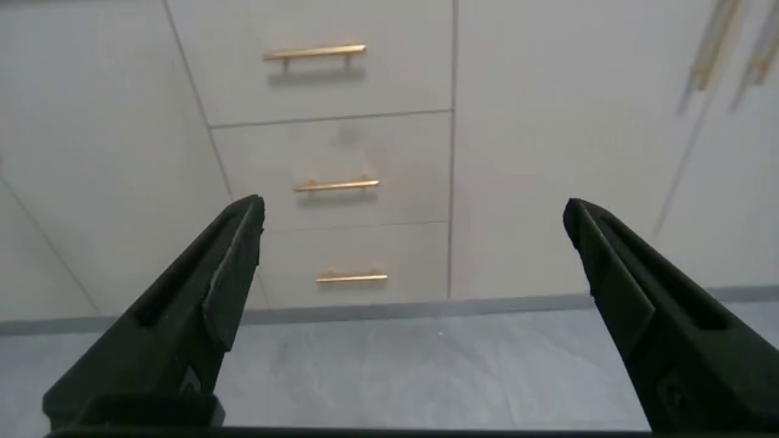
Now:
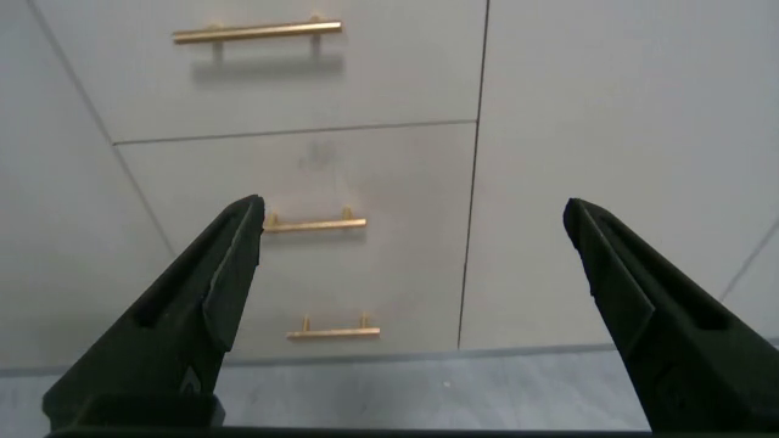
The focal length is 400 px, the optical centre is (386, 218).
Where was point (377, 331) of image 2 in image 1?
[385, 277]
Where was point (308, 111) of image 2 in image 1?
[340, 103]
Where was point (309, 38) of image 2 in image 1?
[343, 57]
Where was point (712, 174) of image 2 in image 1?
[623, 151]
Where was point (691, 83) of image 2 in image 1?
[593, 84]
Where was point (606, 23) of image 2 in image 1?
[529, 46]
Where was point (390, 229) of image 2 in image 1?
[393, 192]
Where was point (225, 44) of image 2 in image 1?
[291, 60]
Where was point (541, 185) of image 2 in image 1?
[500, 158]
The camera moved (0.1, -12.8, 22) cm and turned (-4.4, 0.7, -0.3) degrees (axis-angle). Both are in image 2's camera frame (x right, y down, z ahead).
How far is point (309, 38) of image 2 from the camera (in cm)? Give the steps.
Same point in image 1: (343, 57)
Lens distortion: small
With the camera's turn undone = (343, 57) rotated by (4.4, -0.7, 0.3) degrees = (337, 20)
Shift in x = 337 - 309 = 28 px
Pixels from centre = 337 - 386 = -49 px
Depth = (focal length * move right - pixels from centre * move ahead) / shift = (400 * 0.1 - (-49) * 22) / 28 = (40 - (-1078)) / 28 = 1118 / 28 = 39.9 cm
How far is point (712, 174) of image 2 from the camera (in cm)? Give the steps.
Same point in image 1: (623, 151)
Lens distortion: small
With the camera's turn undone = (623, 151) rotated by (4.4, -0.7, 0.3) degrees = (621, 121)
Shift in x = 621 - 712 = -91 px
Pixels from centre = 621 - 386 = 235 px
Depth = (focal length * move right - pixels from centre * move ahead) / shift = (400 * 0.1 - 235 * 22) / (-91) = (40 - 5170) / (-91) = -5130 / (-91) = 56.4 cm
